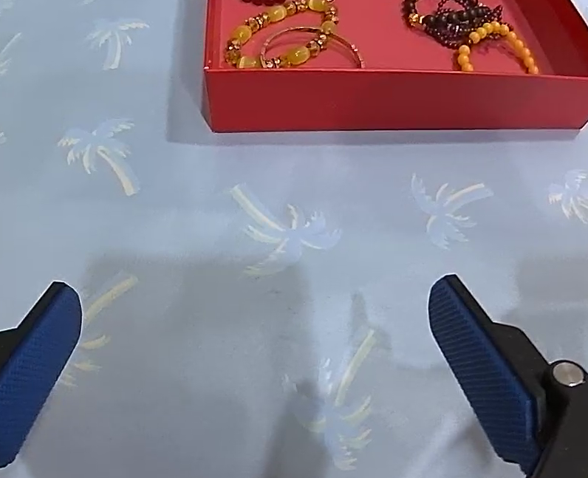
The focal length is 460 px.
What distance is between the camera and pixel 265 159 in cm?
22.1

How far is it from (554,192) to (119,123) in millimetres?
243

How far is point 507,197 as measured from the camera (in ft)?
0.727

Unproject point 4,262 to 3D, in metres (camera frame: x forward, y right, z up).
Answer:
(0.180, -0.132, -0.017)

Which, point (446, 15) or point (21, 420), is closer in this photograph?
point (21, 420)

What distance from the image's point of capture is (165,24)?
0.857 ft

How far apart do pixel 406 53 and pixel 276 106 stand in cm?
11.0

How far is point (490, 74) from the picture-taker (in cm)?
19.8

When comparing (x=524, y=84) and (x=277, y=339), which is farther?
(x=524, y=84)

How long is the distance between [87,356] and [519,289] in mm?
191

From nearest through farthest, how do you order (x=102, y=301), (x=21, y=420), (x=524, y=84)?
(x=21, y=420)
(x=102, y=301)
(x=524, y=84)

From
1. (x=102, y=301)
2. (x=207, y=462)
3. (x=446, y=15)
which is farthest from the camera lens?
(x=446, y=15)

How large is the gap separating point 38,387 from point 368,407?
0.408 feet

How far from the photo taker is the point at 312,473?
0.156 metres

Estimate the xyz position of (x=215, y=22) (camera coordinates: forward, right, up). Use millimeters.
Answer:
(220, -41, 115)

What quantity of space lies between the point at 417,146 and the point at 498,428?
18.1cm

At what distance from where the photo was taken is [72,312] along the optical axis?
9.9cm

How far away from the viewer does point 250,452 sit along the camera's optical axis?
0.518 feet

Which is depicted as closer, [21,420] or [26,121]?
[21,420]

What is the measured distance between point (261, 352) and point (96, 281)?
0.076 meters

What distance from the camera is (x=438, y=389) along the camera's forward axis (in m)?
0.173

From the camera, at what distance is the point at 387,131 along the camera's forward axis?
236 mm

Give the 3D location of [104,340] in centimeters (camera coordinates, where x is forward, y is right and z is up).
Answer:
(17.1, -7.5, -4.4)
